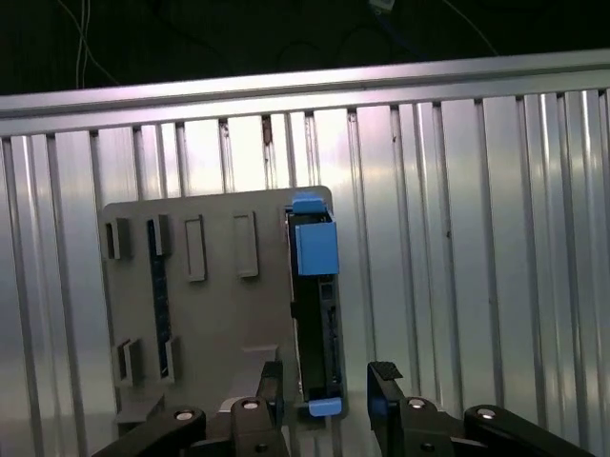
Please report the distance between the lens and the spot at (534, 165). Round it. Seen from the camera, the spot at (534, 165) lies at a depth of 36 cm.
Of the hard drive at (314, 287) and the spot at (287, 49), which one is farther from the camera? As for the spot at (287, 49) and the hard drive at (314, 287), the farther away is the spot at (287, 49).
What's the distance to the spot at (577, 331) from the camera position? Round it. The estimated depth of the spot at (577, 331) from the camera is 36 cm.
How far away from the viewer does the spot at (253, 76) sit? Round it. The spot at (253, 76) lies at roughly 35 cm from the camera.
Quick one: depth of the spot at (310, 118)? Round it. The spot at (310, 118) appears at a camera distance of 36 cm.
